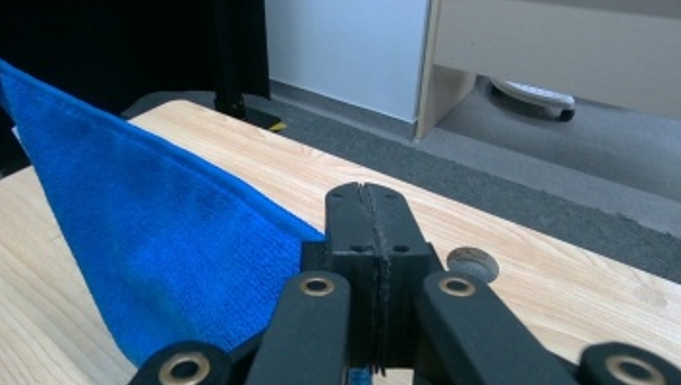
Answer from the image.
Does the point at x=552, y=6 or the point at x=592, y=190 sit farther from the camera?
The point at x=592, y=190.
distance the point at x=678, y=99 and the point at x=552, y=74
Approximately 0.3 m.
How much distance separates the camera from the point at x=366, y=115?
Approximately 1.8 m.
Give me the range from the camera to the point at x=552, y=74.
Approximately 1.3 m.
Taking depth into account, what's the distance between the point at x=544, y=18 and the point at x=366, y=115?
Approximately 0.7 m.
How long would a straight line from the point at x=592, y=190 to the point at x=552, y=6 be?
Approximately 0.6 m.
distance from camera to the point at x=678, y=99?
Approximately 1.2 m.
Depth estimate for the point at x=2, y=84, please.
Approximately 0.2 m.
